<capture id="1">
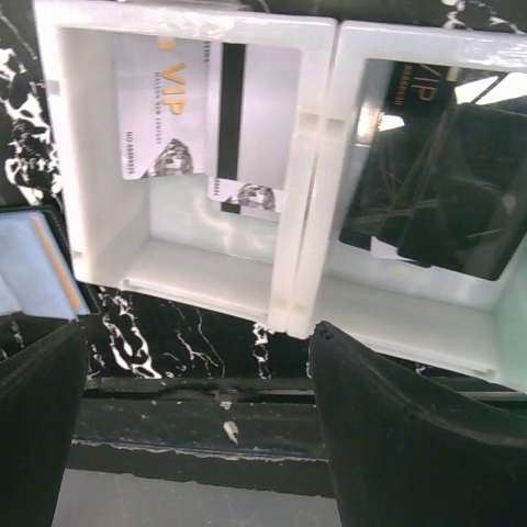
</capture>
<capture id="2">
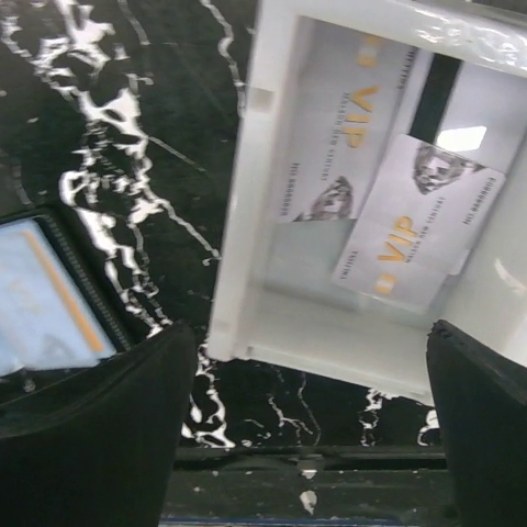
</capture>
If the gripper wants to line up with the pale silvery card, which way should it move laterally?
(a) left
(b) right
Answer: b
